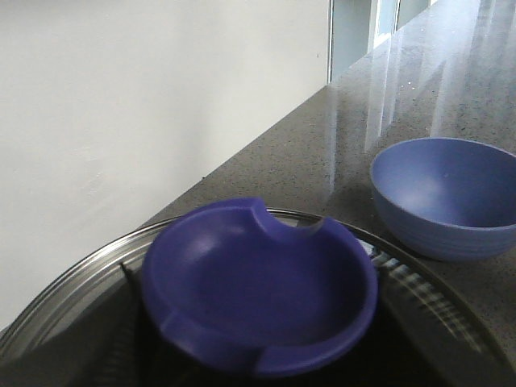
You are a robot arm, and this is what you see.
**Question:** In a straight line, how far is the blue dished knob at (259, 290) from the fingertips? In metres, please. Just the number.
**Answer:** 0.012

